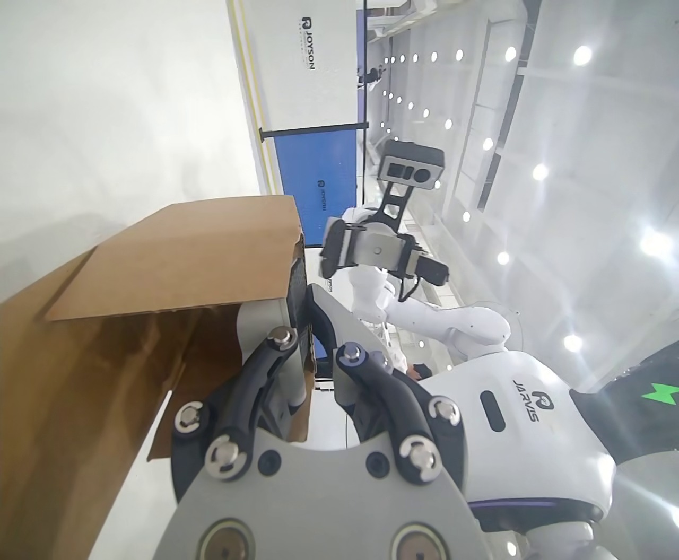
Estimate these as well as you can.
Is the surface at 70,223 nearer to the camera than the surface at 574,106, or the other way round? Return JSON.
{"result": "surface at 70,223"}
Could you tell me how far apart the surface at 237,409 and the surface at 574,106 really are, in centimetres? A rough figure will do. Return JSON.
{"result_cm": 555}
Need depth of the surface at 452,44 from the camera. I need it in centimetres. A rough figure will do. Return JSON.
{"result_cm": 500}
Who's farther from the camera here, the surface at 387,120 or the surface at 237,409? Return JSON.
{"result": "surface at 387,120"}
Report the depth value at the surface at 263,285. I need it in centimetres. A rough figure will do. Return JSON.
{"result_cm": 9}
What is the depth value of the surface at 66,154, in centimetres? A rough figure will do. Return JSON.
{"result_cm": 15}
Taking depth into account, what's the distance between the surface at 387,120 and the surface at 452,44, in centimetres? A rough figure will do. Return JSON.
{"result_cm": 208}
